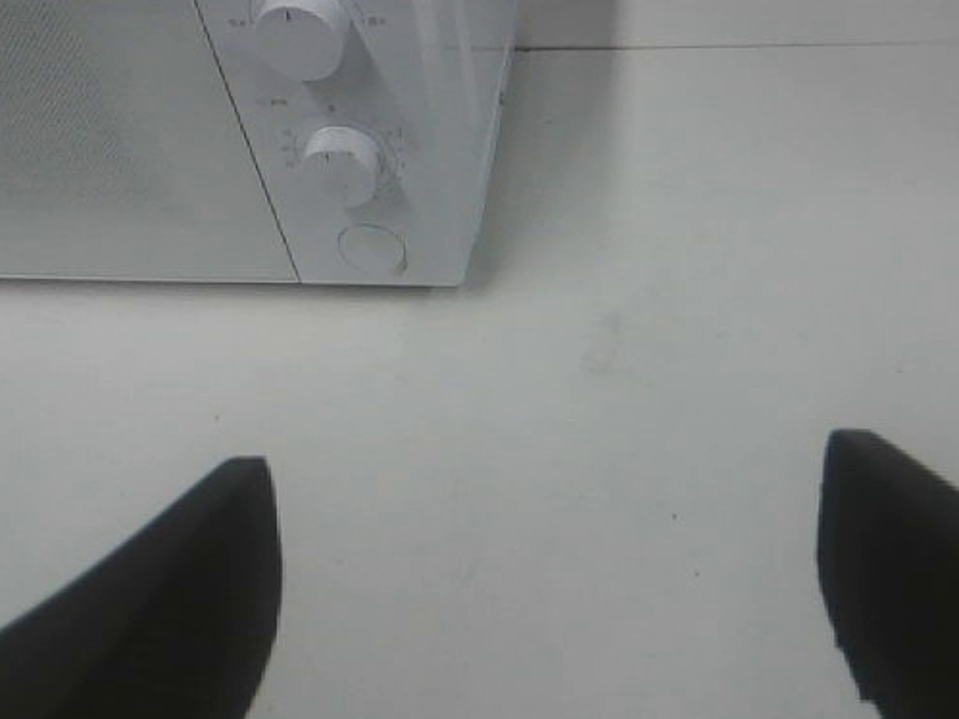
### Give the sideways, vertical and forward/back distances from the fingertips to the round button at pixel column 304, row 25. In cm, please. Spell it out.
left nine centimetres, up two centimetres, forward thirty centimetres

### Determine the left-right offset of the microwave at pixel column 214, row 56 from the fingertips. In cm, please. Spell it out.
left thirteen centimetres

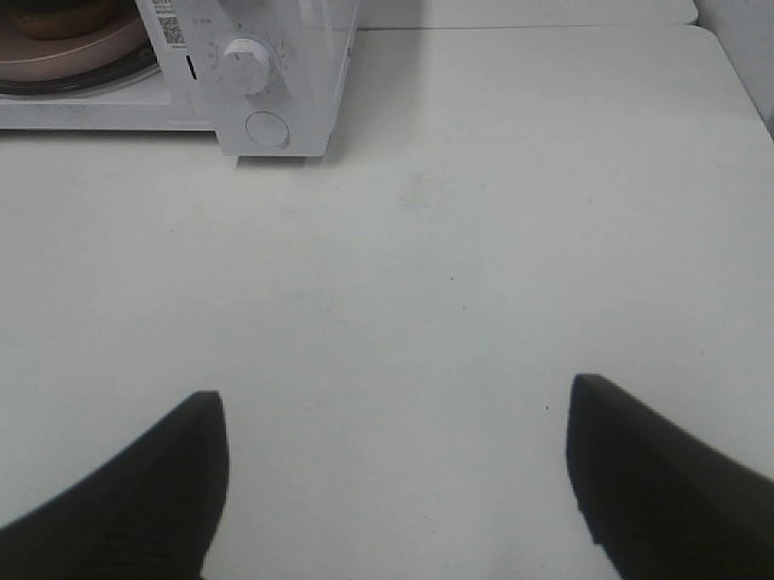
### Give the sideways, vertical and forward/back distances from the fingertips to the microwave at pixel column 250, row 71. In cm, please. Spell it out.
left nine centimetres, up five centimetres, forward thirty-seven centimetres

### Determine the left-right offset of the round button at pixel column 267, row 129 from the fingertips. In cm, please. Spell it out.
left nine centimetres

